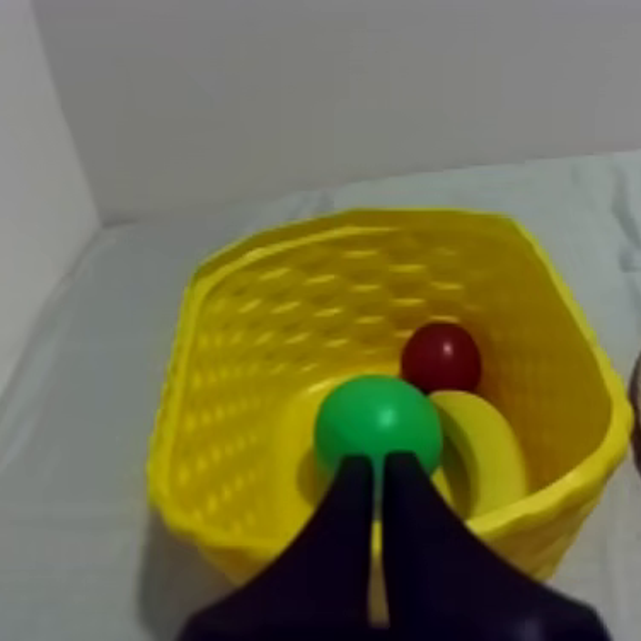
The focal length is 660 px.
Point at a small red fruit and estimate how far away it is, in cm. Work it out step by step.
Position in the image: (442, 357)
Edge pixels: (401, 358), (481, 358)
Apparent size = 481 − 401 = 80 px
Actual size ≈ 4.8 cm
Distance = focal length × actual size / apparent size = 660 × 4.8 / 80 = 39.6 cm
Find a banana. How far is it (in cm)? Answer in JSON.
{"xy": [479, 447], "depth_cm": 32.7}
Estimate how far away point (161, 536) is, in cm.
36.1
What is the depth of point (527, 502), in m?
0.221
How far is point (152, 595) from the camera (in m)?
0.327
